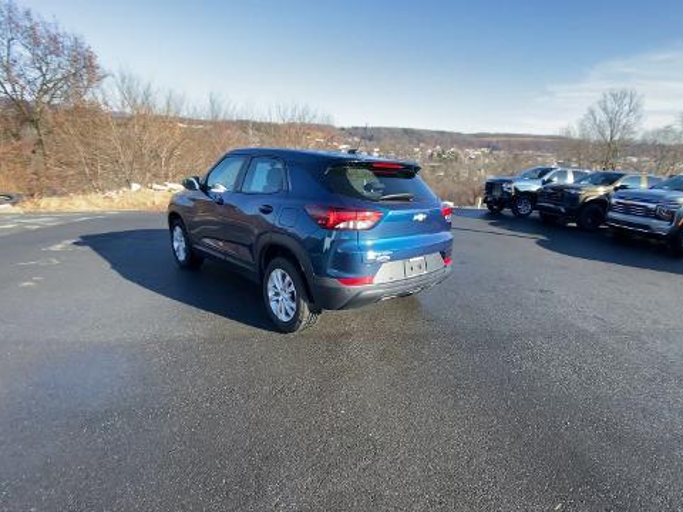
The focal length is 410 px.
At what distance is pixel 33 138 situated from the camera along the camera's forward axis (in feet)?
79.4

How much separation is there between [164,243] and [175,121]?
63.1 ft

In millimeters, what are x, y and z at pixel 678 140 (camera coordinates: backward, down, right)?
(-38610, -12012, 34746)

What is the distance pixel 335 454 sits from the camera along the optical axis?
8.17ft

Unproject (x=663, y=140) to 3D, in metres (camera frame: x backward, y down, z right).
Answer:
(-39.09, -12.11, 33.55)

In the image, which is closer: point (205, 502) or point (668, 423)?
point (205, 502)

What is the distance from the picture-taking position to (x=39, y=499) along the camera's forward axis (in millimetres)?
2259

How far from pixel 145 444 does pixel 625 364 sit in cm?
387

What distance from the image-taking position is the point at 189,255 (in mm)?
6331

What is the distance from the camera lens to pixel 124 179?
23039 mm

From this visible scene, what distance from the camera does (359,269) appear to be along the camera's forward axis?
3570mm

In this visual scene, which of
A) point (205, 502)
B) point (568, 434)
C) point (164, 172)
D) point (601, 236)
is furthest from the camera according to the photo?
point (164, 172)

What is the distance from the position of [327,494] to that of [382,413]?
797 mm

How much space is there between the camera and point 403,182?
4103 mm

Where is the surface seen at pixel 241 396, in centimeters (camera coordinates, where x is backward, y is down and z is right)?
(-315, 105, -74)

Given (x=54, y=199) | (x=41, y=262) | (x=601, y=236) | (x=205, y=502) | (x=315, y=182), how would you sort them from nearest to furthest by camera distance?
(x=205, y=502), (x=315, y=182), (x=41, y=262), (x=601, y=236), (x=54, y=199)

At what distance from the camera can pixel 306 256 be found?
3766mm

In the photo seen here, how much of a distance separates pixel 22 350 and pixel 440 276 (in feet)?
13.0

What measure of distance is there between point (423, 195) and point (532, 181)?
11810mm

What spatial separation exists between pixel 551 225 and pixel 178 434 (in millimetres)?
12653

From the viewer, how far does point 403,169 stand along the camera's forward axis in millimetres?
4153

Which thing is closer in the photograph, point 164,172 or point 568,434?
point 568,434
